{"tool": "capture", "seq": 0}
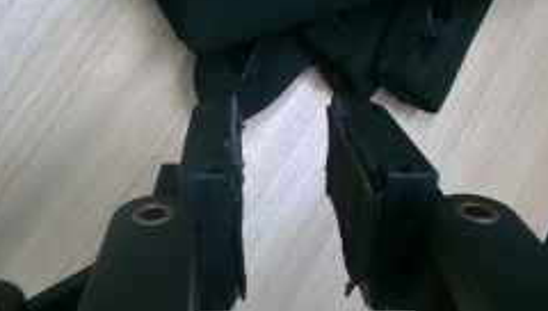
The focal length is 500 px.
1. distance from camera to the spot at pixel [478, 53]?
199 mm
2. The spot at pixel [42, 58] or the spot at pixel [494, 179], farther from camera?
the spot at pixel [494, 179]
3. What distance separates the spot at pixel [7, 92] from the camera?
138 mm
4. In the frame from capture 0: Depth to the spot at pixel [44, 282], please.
138 mm
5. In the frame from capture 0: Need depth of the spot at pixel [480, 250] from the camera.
69 mm
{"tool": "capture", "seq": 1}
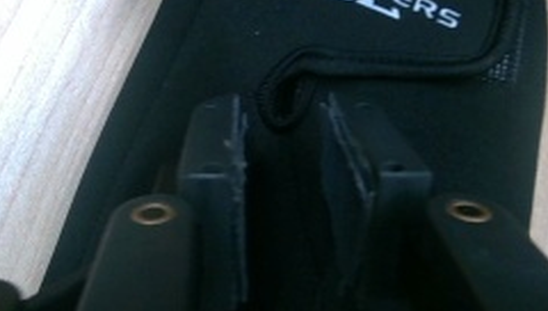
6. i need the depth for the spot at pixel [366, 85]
102 mm
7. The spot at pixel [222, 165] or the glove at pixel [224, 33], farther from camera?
the glove at pixel [224, 33]
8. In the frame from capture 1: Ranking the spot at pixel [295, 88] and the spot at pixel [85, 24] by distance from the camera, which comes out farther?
the spot at pixel [85, 24]
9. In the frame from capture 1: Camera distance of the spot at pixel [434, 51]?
102 mm
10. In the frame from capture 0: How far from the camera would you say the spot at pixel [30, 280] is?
137 mm
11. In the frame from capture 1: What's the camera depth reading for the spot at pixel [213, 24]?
100 mm
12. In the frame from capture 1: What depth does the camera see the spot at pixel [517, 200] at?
108 mm
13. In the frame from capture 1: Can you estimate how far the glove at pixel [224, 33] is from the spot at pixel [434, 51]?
43 mm
